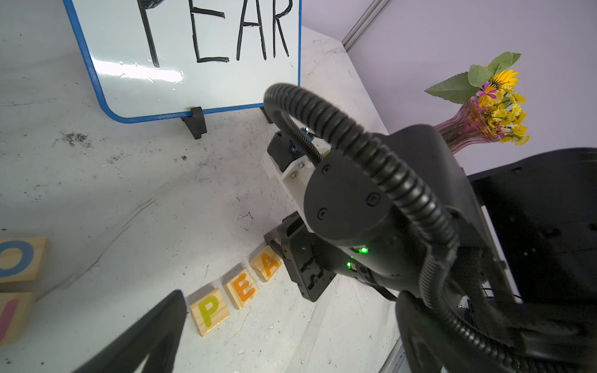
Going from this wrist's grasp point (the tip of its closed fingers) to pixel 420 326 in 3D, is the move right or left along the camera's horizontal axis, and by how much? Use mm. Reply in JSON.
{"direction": "right", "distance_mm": 48}

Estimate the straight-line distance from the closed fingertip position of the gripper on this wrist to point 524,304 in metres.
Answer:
0.113

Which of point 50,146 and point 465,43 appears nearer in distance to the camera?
point 50,146

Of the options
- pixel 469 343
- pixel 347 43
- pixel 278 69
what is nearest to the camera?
pixel 469 343

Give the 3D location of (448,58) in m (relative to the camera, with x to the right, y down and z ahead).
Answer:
(0.436, -0.332, 0.586)

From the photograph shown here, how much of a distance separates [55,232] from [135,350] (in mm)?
196

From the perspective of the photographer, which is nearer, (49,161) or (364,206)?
(364,206)

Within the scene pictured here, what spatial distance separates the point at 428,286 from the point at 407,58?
30.14 inches

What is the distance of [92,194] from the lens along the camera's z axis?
0.204 metres

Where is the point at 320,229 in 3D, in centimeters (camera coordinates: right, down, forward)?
(1.3, 2.1, 10.3)

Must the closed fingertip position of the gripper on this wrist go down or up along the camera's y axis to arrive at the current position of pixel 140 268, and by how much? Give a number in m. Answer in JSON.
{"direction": "down", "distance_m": 0.026}

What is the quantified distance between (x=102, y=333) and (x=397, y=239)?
240 millimetres

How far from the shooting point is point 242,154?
1.057ft

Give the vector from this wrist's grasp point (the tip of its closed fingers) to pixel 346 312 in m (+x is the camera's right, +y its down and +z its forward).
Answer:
(0.081, 0.132, 0.223)

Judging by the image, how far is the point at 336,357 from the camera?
0.282m

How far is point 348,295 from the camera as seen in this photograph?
0.332 m

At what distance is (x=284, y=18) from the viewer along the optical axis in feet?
1.099

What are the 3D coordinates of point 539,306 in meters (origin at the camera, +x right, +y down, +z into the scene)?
(0.115, 0.053, 0.097)

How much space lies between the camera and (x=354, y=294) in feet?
1.117

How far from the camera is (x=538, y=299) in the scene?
0.323 ft

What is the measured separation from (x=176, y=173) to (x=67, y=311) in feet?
0.475

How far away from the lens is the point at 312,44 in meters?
0.599

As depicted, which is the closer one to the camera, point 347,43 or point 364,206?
point 364,206

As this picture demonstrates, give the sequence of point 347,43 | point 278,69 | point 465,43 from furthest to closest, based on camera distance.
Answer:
point 347,43, point 465,43, point 278,69

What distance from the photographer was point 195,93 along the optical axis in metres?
0.268

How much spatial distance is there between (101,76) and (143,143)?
0.070 meters

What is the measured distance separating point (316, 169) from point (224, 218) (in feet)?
0.602
